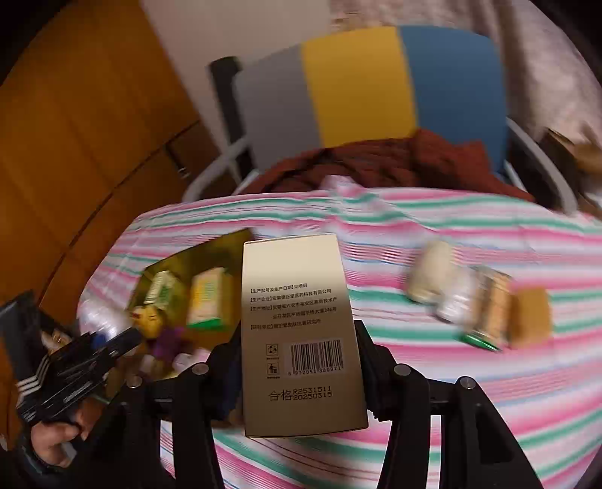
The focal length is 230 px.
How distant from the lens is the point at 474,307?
0.652 ft

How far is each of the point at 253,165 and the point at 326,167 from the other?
64.8 cm

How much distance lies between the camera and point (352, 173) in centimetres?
59.6

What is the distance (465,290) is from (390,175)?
47.8 centimetres

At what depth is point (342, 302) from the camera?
0.348ft

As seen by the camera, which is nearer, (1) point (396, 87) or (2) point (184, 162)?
(1) point (396, 87)

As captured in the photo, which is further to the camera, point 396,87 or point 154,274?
point 396,87

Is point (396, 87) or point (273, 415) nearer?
point (273, 415)

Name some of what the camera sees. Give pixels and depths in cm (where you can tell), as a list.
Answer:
- gold box (211, 248): 37.4 cm
- tall beige carton (301, 324): 10.1 cm
- tan block (531, 316)
- yellow-green packet (207, 301): 32.1 cm
- striped tablecloth (492, 392)
- cracker pack (493, 312): 18.5 cm

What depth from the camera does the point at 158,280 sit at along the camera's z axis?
38.6cm

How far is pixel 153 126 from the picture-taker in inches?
37.00

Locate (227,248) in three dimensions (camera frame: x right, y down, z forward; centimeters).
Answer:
(-12.2, -2.5, 37.4)

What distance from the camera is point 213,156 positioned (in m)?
1.401

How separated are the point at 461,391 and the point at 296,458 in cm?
19.6

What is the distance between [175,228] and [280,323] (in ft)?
1.963

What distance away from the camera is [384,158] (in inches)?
25.02

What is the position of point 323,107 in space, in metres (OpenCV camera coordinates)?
(0.089, -0.599, 0.740)

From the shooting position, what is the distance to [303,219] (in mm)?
394
